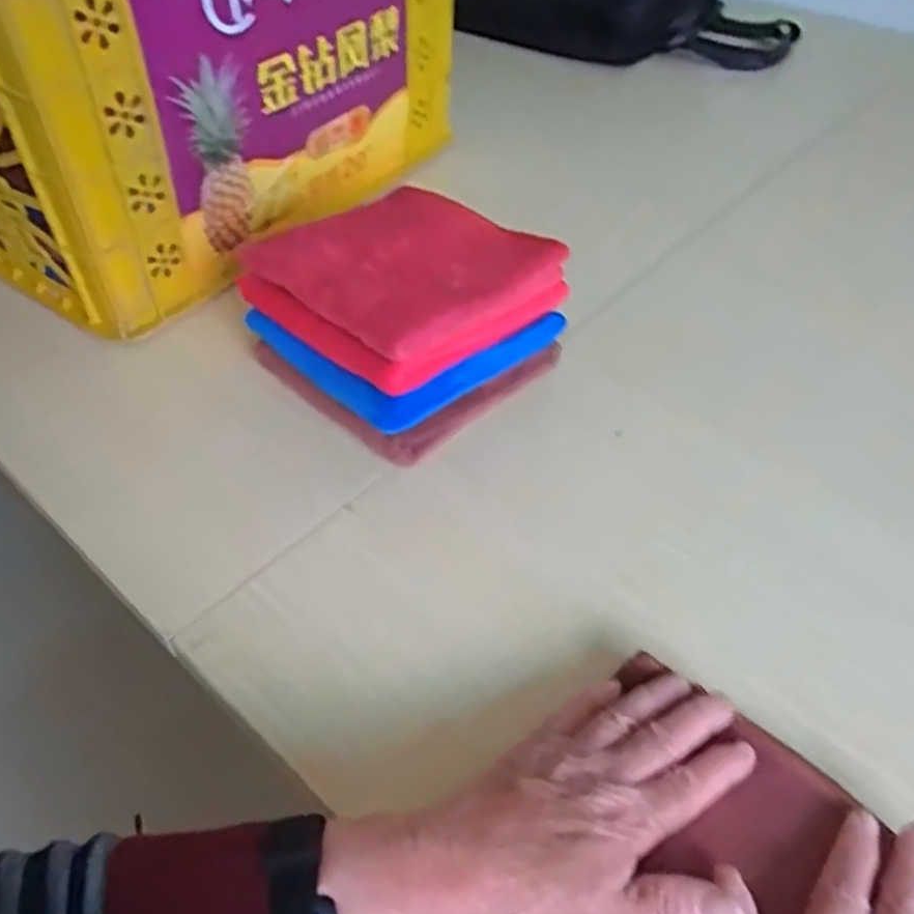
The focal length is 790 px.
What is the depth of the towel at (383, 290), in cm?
54.4
